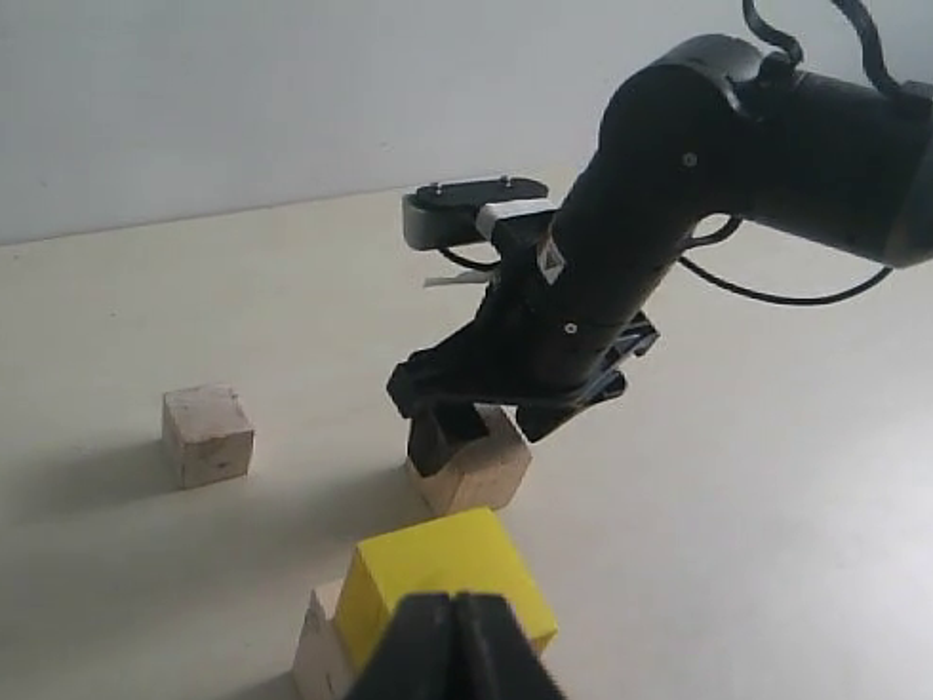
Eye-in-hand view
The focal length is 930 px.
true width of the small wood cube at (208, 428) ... 2.0 in
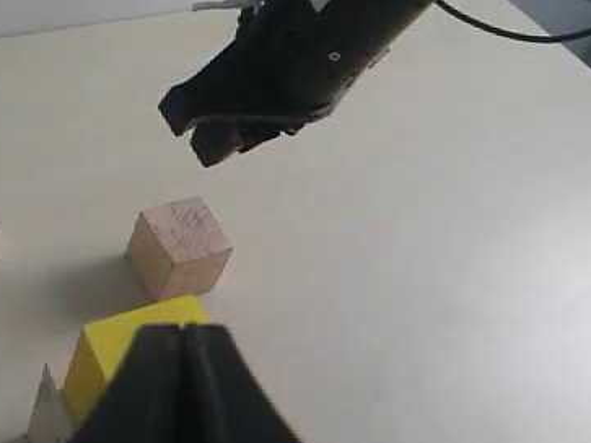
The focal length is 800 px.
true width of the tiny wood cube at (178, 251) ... 2.6 in
